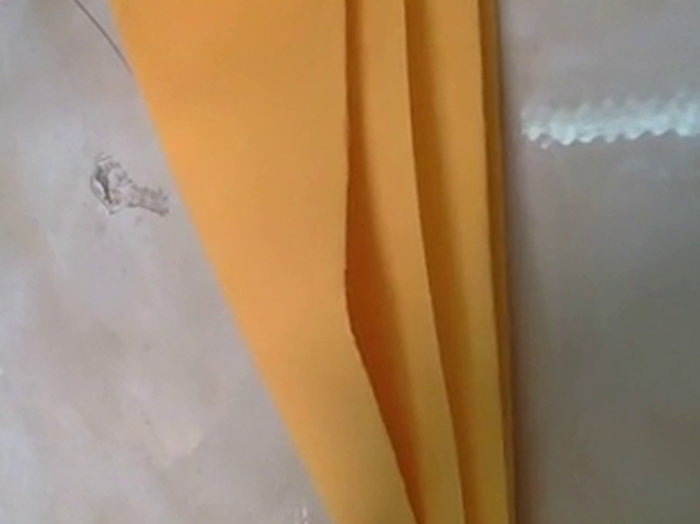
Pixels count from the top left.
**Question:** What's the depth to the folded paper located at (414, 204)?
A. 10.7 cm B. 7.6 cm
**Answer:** B. 7.6 cm

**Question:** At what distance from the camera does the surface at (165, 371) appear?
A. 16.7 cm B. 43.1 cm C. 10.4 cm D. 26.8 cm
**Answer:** C. 10.4 cm

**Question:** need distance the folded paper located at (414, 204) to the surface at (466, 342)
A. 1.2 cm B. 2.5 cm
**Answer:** A. 1.2 cm

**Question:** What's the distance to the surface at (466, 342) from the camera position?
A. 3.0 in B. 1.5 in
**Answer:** A. 3.0 in

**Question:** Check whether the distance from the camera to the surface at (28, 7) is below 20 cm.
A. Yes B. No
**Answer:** A. Yes

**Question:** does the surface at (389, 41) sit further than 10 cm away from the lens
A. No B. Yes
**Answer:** A. No

